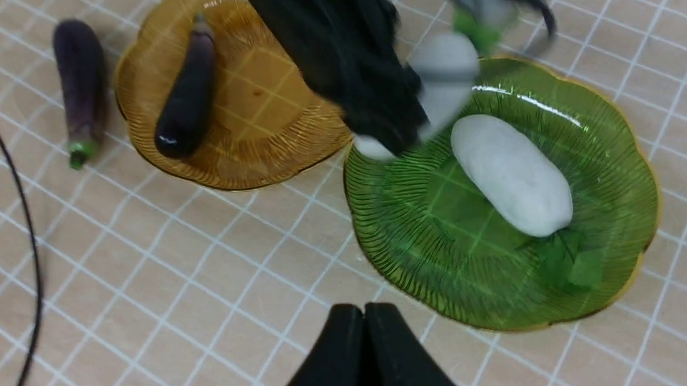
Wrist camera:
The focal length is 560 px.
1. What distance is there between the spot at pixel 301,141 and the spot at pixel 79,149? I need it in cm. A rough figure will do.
20 cm
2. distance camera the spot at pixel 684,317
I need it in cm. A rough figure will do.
It's 45 cm away.
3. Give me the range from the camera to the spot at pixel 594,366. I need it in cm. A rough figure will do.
Its depth is about 43 cm.
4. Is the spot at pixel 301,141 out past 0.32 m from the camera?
Yes.
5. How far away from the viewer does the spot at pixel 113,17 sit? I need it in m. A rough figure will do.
It's roughly 0.63 m from the lens.
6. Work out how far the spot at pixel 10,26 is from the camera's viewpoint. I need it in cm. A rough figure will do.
About 64 cm.
